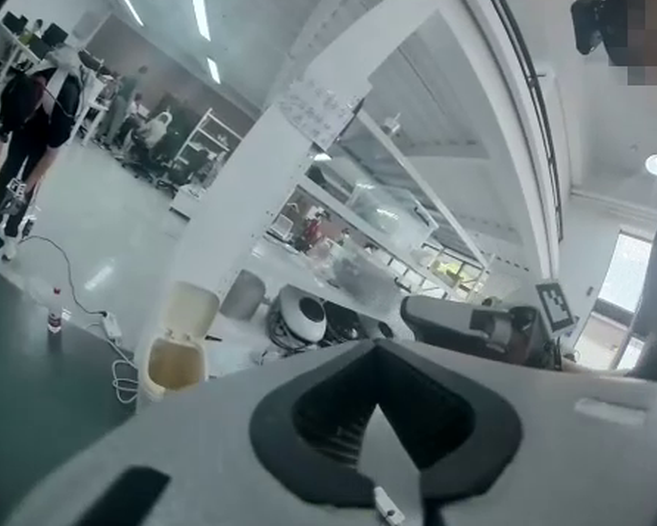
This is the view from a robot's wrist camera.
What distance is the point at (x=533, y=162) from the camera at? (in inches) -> Approximately 59.8in.
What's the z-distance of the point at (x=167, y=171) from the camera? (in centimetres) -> Approximately 421.7cm.
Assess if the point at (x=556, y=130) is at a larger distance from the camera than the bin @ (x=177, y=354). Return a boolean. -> True
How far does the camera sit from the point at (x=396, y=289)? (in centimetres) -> Approximately 134.1cm.
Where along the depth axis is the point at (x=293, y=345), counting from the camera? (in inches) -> Approximately 49.8in.
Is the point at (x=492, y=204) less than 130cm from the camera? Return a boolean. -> False
